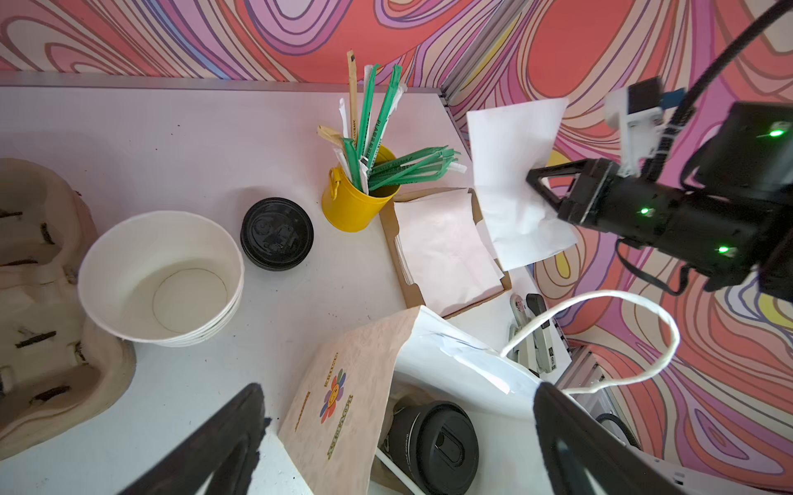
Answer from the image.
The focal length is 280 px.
In the tool frame, the white napkin at (513, 133) is offset from the fingertips by 15 centimetres right, 4 centimetres up and 33 centimetres forward.
The approach depth from the fingertips to the black lid at (276, 234) is about 29 centimetres.
To be in line with the black lid at (276, 234), the fingertips should slide 17 centimetres left.
